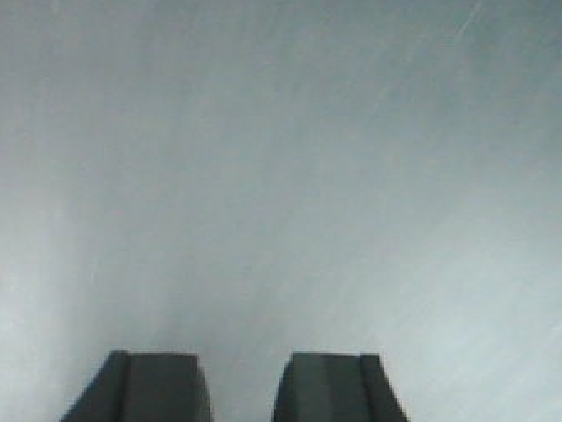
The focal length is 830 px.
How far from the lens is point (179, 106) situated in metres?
0.21

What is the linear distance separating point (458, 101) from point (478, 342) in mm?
63

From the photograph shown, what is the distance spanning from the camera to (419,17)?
0.22 metres

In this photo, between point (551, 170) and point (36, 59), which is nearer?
point (36, 59)

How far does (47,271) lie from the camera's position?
0.19 metres

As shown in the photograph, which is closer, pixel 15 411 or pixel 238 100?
pixel 15 411

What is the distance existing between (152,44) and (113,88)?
0.01 meters

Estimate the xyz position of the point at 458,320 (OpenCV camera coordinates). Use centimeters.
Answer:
(4.4, 2.7, 21.1)

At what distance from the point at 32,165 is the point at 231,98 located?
2.04 inches

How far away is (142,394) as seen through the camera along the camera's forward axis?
97 mm

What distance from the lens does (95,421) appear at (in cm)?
9.3

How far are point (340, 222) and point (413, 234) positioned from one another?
19 millimetres

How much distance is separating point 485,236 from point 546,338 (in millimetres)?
30

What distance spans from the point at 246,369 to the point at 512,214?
0.08m

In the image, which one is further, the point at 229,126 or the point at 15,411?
the point at 229,126

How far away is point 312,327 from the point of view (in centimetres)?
20.3

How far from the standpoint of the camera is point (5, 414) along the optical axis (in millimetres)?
186

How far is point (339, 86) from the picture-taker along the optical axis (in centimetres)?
21.6

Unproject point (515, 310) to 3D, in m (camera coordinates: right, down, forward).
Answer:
(0.059, 0.025, 0.214)

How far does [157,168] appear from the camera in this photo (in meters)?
0.20

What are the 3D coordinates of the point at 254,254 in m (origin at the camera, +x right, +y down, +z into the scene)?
(-0.006, 0.011, 0.204)
